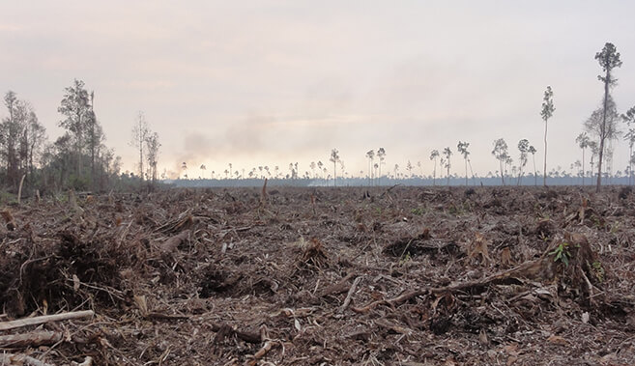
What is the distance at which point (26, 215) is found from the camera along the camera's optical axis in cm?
1121

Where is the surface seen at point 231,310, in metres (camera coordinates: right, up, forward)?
(-0.97, -1.44, 4.88)

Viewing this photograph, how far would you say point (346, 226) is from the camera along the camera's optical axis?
34.3 feet

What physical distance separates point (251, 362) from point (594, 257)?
13.5ft

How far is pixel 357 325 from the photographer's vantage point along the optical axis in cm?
423

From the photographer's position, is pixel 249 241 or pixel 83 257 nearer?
pixel 83 257

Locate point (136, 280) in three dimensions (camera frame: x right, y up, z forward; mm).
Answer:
(-2209, -1194, 5263)

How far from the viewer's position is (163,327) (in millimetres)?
4269

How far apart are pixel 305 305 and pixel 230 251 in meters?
2.98

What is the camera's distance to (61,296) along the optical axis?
14.1ft

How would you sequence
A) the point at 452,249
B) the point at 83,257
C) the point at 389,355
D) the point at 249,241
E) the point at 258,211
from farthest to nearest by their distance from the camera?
1. the point at 258,211
2. the point at 249,241
3. the point at 452,249
4. the point at 83,257
5. the point at 389,355

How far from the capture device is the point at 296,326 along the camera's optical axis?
4180 mm

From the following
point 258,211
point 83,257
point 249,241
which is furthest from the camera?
point 258,211

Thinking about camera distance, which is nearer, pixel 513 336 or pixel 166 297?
pixel 513 336

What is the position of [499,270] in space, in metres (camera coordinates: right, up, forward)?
(2.28, -1.11, 5.52)

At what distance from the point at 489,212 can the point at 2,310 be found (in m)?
12.8

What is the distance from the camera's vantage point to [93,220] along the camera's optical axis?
8459 mm

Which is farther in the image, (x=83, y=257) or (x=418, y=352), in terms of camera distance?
(x=83, y=257)

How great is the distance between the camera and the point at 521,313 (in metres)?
4.40

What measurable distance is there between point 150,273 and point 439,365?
406cm

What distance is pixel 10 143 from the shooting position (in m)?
36.2

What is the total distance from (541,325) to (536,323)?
0.15 feet

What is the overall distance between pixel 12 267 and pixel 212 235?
173 inches
